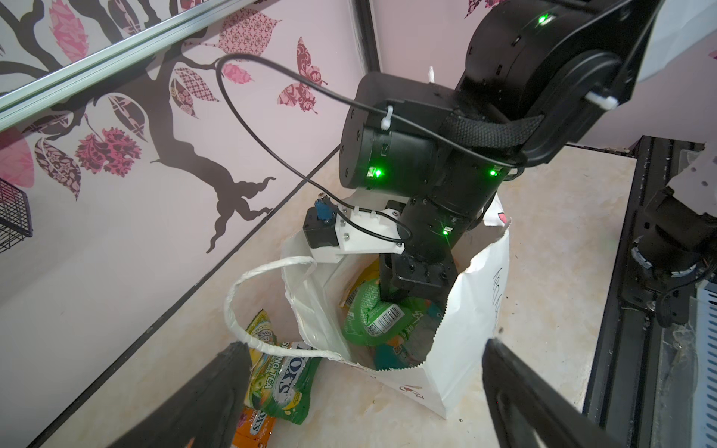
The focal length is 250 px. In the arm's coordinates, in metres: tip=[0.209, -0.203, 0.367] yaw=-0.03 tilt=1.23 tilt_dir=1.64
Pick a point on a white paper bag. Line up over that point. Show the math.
White paper bag: at (434, 383)
Where the gripper would land: (427, 435)
Offset right in the image ~ 0.025 m
Offset up in the image ~ 0.017 m
Image right, in the arm's axes = (cos(yaw), sin(yaw)) = (cos(-0.03), sin(-0.03)) = (1.000, -0.030)
Image up, in the arm's axes = (-sin(yaw), cos(yaw)) = (0.030, 1.000)
Move = offset right * image right + offset up * image up = 0.025 * (1.000, -0.030) + 0.017 * (0.030, 1.000) = (0.026, 0.016) m
Goal = tip + move = (0.209, -0.203) + (0.026, 0.016) = (0.235, -0.187) m
Length of the move = sqrt(0.026**2 + 0.016**2) = 0.031 m
Lined up before moving (within 0.02 m)? 0.031 >= 0.02, so no
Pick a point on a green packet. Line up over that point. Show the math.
Green packet: at (376, 319)
Where the gripper would land: (427, 435)
Offset right in the image ~ -0.026 m
Offset up in the image ~ 0.082 m
Image right, in the arm's axes = (cos(yaw), sin(yaw)) = (cos(-0.03), sin(-0.03)) = (1.000, -0.030)
Image up, in the arm's axes = (-sin(yaw), cos(yaw)) = (0.030, 1.000)
Move = offset right * image right + offset up * image up = -0.026 * (1.000, -0.030) + 0.082 * (0.030, 1.000) = (-0.024, 0.083) m
Goal = tip + move = (0.209, -0.203) + (-0.024, 0.083) = (0.185, -0.120) m
Length of the move = sqrt((-0.024)**2 + 0.083**2) = 0.086 m
Lined up before moving (within 0.02 m)? 0.086 >= 0.02, so no
